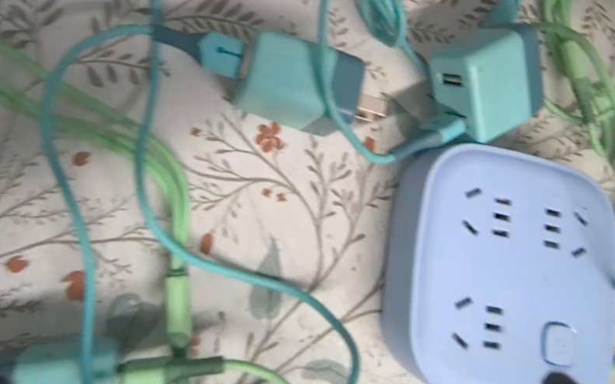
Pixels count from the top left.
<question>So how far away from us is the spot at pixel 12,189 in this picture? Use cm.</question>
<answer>20.4 cm</answer>
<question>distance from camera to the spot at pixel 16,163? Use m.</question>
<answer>0.205 m</answer>
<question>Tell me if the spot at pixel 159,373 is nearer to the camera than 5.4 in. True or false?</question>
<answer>false</answer>
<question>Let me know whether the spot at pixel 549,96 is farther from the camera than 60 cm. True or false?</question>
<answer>false</answer>
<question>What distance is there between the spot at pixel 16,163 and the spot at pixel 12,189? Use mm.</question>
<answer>10 mm</answer>
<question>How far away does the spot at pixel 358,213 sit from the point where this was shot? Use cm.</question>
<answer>24.7 cm</answer>
